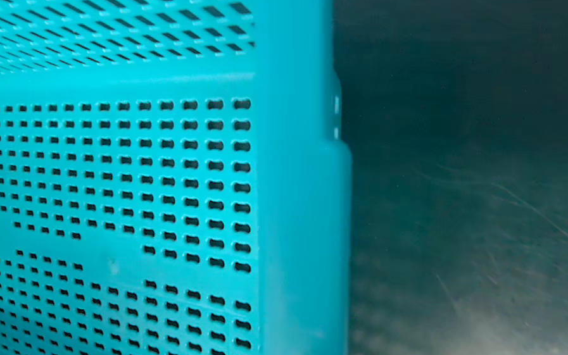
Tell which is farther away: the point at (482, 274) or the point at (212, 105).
point at (212, 105)
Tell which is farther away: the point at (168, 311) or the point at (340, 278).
point at (168, 311)
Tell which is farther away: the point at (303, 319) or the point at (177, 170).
point at (177, 170)
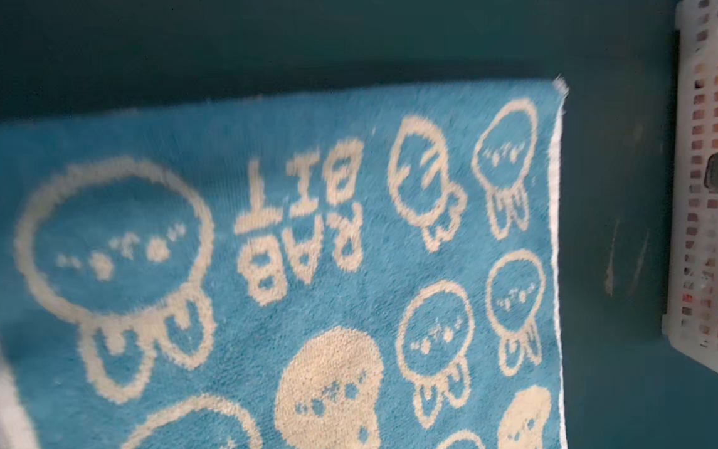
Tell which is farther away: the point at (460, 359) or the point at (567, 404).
point at (567, 404)
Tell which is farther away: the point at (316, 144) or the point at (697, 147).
point at (697, 147)
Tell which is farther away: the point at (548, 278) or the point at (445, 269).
point at (548, 278)
